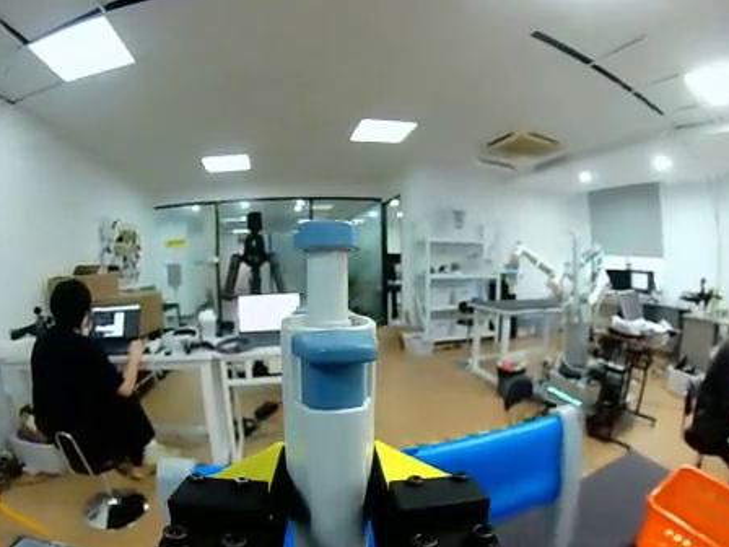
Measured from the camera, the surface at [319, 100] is 287.2 cm away.
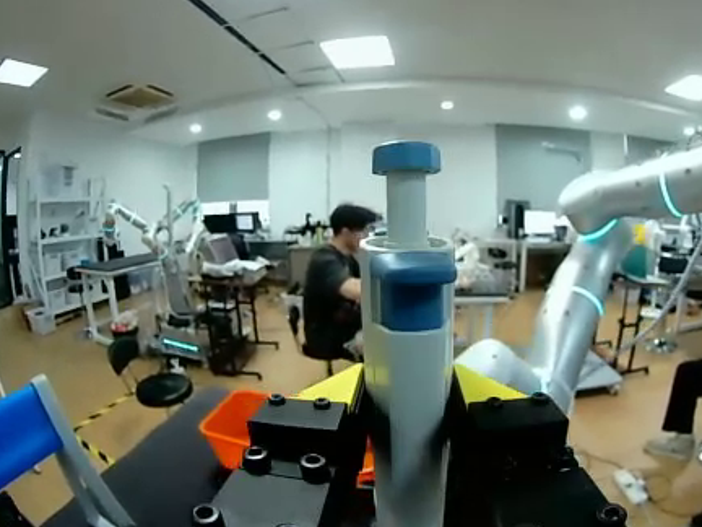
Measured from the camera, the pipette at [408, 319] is 8.3 cm away.
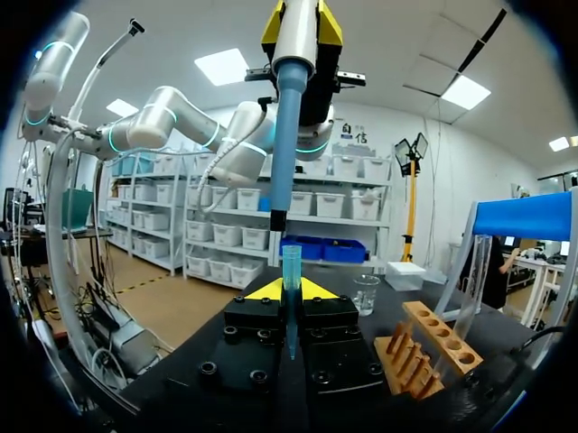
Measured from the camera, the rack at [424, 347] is 20.3 cm away.
